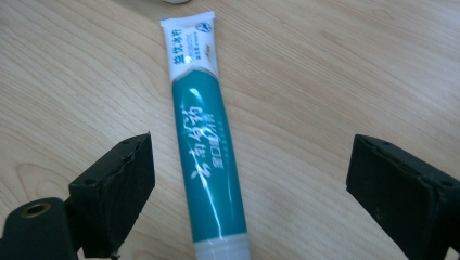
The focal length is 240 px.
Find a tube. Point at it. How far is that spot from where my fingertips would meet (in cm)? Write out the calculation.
Where the fingertips would meet: at (248, 143), depth ≈ 11.2 cm
Tube: at (215, 202), depth ≈ 12.7 cm
Ahead = object depth − fingertip depth = 12.7 − 11.2 = 1.5 cm
Right of the fingertips ≈ -1.7 cm
Down from the fingertips ≈ 3.3 cm
Total distance = √(ahead² + right² + down²) = √(1.5² + (-1.7)² + 3.3²) = 4.0 cm
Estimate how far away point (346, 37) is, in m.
0.211
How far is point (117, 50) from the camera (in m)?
0.198
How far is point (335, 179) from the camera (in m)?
0.160
